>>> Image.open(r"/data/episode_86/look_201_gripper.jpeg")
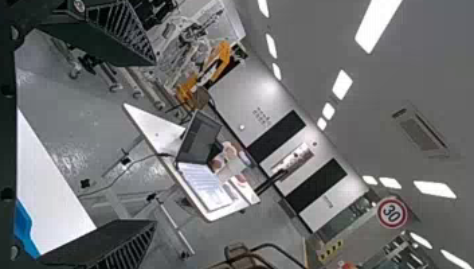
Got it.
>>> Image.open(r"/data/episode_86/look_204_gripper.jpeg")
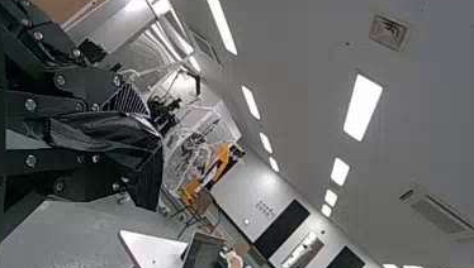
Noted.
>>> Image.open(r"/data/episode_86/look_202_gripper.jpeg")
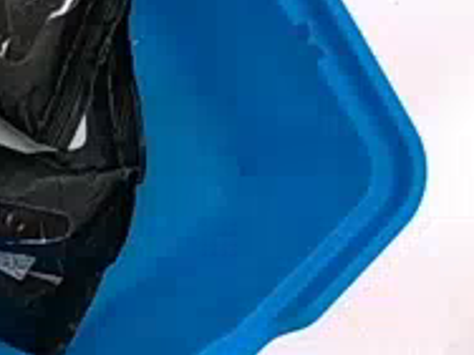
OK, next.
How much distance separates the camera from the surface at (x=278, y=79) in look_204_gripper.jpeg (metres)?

4.23 meters

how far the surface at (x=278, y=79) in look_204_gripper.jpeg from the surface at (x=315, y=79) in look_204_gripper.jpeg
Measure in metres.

0.90 meters

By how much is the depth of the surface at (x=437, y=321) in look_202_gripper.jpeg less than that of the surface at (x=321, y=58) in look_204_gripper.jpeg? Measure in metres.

2.71 meters

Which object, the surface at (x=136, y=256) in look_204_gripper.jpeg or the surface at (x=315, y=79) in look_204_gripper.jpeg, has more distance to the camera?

the surface at (x=315, y=79) in look_204_gripper.jpeg

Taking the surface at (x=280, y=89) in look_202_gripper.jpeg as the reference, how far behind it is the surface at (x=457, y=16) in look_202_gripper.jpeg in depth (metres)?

0.11 meters

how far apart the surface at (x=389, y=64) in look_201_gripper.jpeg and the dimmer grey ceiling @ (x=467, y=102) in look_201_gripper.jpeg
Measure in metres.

1.03 meters

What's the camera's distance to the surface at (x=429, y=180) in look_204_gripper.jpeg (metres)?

3.13 meters

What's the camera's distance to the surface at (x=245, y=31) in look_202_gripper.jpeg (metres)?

0.21 meters

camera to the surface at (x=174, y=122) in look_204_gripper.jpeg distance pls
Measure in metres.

3.40 meters

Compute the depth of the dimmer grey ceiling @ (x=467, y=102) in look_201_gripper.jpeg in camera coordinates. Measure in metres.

2.64 meters

